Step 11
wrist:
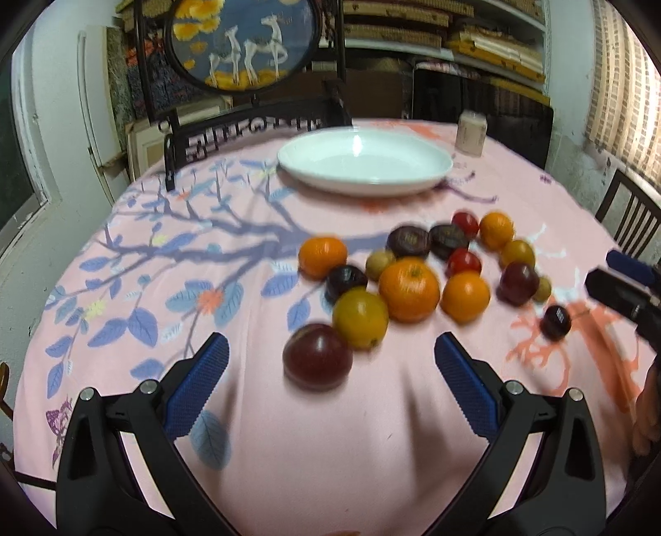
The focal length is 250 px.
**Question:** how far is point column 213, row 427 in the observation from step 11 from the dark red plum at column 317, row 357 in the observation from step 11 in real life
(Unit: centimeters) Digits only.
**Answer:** 8.2

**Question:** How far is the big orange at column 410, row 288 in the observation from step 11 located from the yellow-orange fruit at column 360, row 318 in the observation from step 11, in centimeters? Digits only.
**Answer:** 4.0

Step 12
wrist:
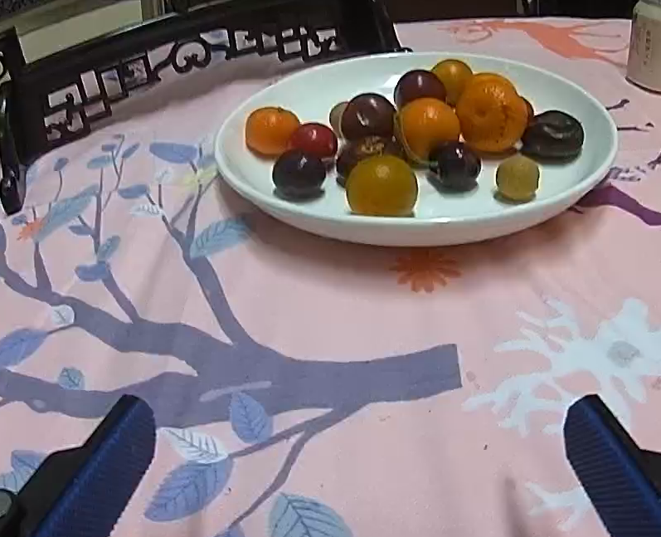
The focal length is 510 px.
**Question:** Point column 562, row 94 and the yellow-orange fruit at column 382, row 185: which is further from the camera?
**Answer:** point column 562, row 94

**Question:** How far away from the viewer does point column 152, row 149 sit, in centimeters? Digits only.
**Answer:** 38.2

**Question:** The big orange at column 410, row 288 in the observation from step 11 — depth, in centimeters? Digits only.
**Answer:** 16.2

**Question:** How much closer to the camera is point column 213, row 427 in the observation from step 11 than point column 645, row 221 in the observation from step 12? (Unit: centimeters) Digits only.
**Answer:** 13.8

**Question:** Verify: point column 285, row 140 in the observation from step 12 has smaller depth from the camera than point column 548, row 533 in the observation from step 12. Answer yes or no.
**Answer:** no

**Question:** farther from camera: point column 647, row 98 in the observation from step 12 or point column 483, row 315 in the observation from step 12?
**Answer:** point column 647, row 98 in the observation from step 12

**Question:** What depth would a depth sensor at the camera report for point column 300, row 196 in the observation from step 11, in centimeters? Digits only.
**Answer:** 29.9

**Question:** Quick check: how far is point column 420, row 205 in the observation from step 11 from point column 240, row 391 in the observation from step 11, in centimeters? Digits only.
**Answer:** 27.0

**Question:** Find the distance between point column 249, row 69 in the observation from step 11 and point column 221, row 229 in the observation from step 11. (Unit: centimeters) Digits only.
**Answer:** 33.5

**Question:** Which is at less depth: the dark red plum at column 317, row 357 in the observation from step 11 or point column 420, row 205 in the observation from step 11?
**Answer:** dark red plum at column 317, row 357 in the observation from step 11

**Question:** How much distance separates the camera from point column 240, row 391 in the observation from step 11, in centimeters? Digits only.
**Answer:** 13.7

